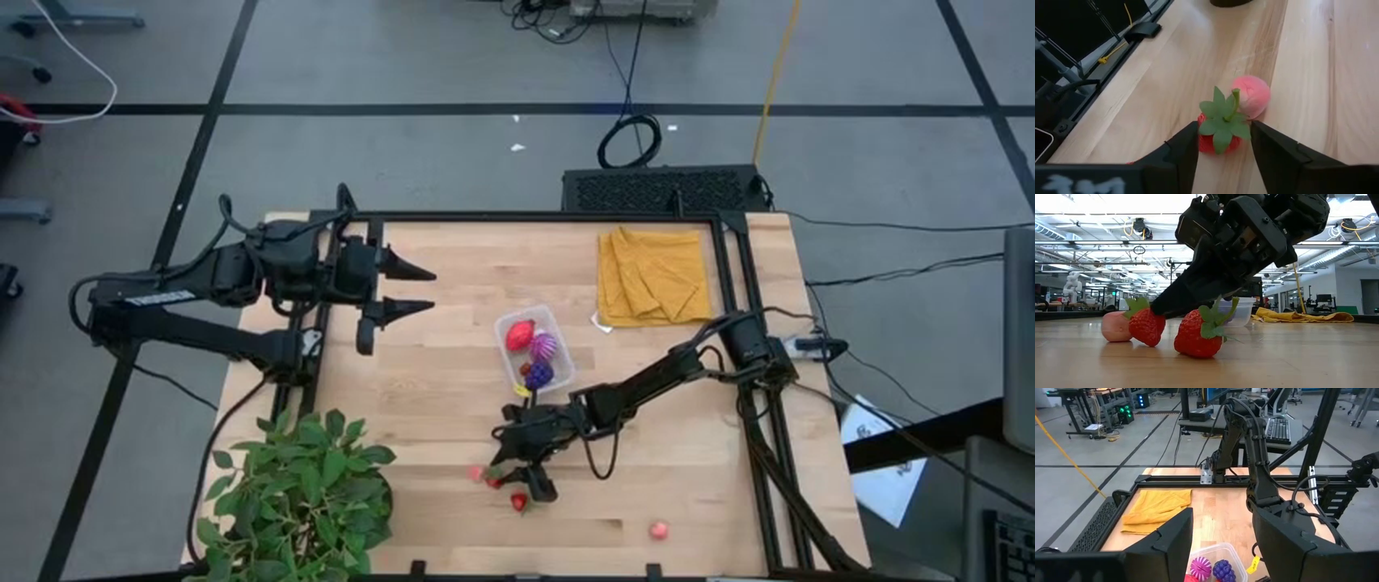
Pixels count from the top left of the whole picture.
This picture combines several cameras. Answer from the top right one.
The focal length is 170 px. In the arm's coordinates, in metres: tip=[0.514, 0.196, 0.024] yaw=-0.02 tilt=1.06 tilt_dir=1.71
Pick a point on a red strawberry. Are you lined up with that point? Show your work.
Red strawberry: pixel (1220, 137)
Going straight down, the gripper lands at: (1224, 127)
Error right in the image ≈ -0.003 m
Error up in the image ≈ -0.007 m
Image right, in the arm's axes = (cos(yaw), sin(yaw)) = (cos(-0.02), sin(-0.02)) = (1.000, -0.020)
Image up, in the arm's axes = (-sin(yaw), cos(yaw)) = (0.020, 1.000)
Move = error right × image right + error up × image up = -0.003 × (1.000, -0.020) + (-0.007) × (0.020, 1.000) = (-0.003, -0.007) m
Target = tip + move = (0.514, 0.196) + (-0.003, -0.007) = (0.511, 0.189) m
Length of the move = √((-0.003)² + (-0.007)²) = 0.008 m
Lined up (within 0.02 m)? 0.008 < 0.02, so yes
